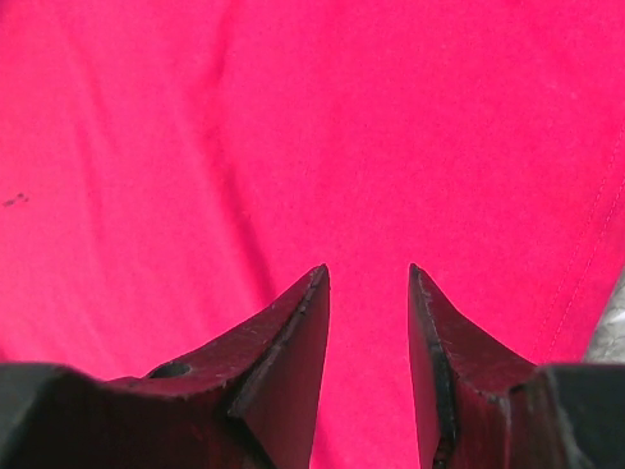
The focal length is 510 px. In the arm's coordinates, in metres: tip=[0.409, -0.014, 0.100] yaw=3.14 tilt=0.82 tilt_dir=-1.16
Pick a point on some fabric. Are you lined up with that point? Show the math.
Fabric: pixel (219, 104)
Spot straight below the gripper: (451, 233)
Offset right in the image: about -0.128 m
Offset up in the image: about 0.062 m
Image right, in the arm's axes = (cos(yaw), sin(yaw)) = (cos(3.14), sin(3.14)) = (-1.000, 0.002)
Image up, in the arm's axes = (-sin(yaw), cos(yaw)) = (-0.002, -1.000)
Move = offset right * image right + offset up * image up = -0.128 * (-1.000, 0.002) + 0.062 * (-0.002, -1.000) = (0.128, -0.062) m
Target = tip + move = (0.409, -0.014) + (0.128, -0.062) = (0.537, -0.076) m
Length of the move = sqrt(0.128^2 + (-0.062)^2) = 0.142 m
Lined up (within 0.02 m)? 0.142 >= 0.02, so no
